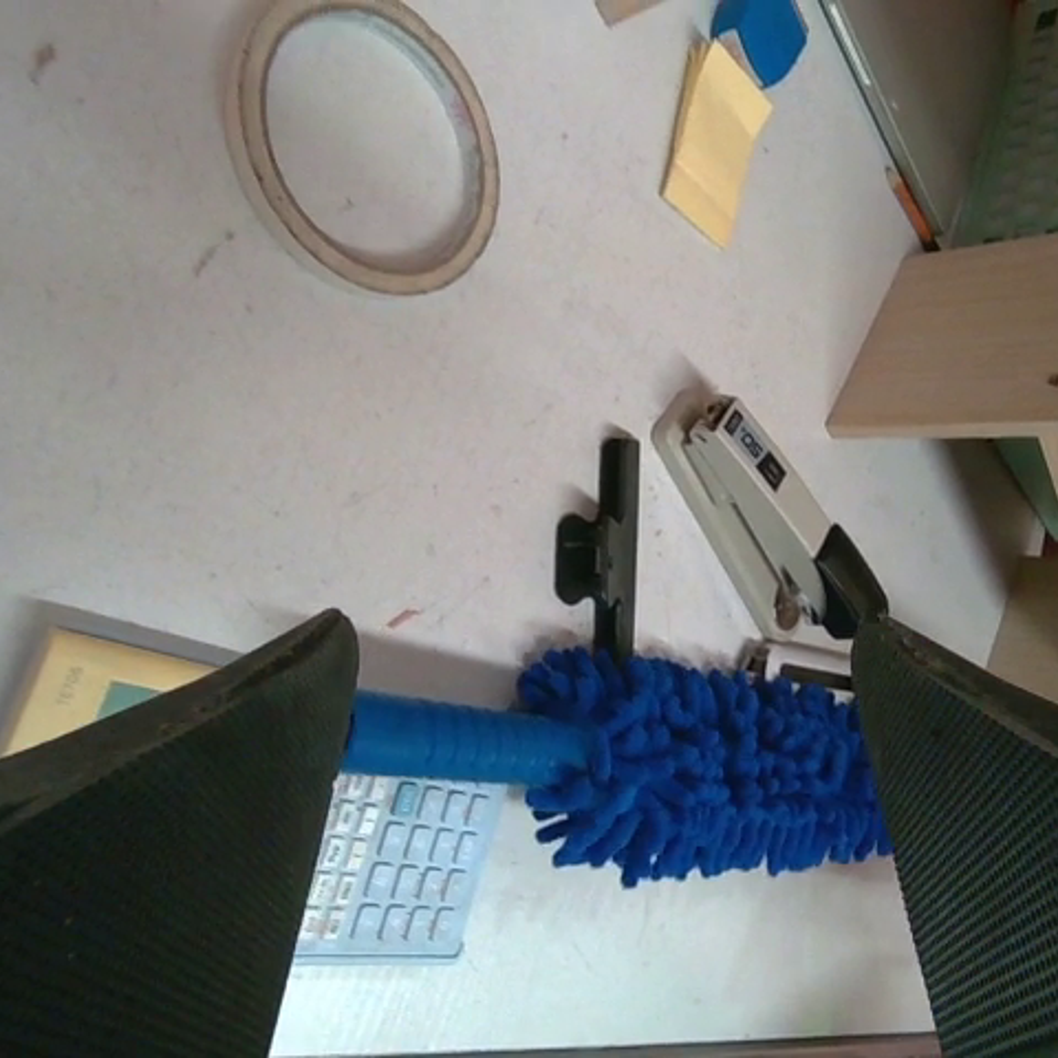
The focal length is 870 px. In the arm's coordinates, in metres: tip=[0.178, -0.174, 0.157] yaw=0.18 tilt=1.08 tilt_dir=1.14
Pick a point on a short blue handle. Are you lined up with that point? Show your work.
Short blue handle: at (400, 737)
Spot straight below the gripper: (228, 564)
Offset right in the picture ≈ 0.032 m
Offset up in the picture ≈ -0.051 m
Picture right, in the arm's axes = (cos(yaw), sin(yaw)) = (cos(0.18), sin(0.18)) = (0.984, 0.179)
Picture up, in the arm's axes = (-sin(yaw), cos(yaw)) = (-0.179, 0.984)
Move = offset right · picture right + offset up · picture up = 0.032 · (0.984, 0.179) + (-0.051) · (-0.179, 0.984) = (0.041, -0.044) m
Target = tip + move = (0.178, -0.174) + (0.041, -0.044) = (0.219, -0.218) m
Length of the move = √(0.041² + (-0.044)²) = 0.060 m
Lined up (within 0.02 m)? 0.060 ≥ 0.02, so no
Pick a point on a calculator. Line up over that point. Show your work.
Calculator: at (404, 847)
Spot straight below the gripper: (228, 564)
Offset right in the picture ≈ 0.049 m
Offset up in the picture ≈ -0.096 m
Picture right, in the arm's axes = (cos(yaw), sin(yaw)) = (cos(0.18), sin(0.18)) = (0.984, 0.179)
Picture up, in the arm's axes = (-sin(yaw), cos(yaw)) = (-0.179, 0.984)
Move = offset right · picture right + offset up · picture up = 0.049 · (0.984, 0.179) + (-0.096) · (-0.179, 0.984) = (0.065, -0.086) m
Target = tip + move = (0.178, -0.174) + (0.065, -0.086) = (0.243, -0.260) m
Length of the move = √(0.065² + (-0.086)²) = 0.108 m
Lined up already (within 0.02 m)? 0.108 ≥ 0.02, so no
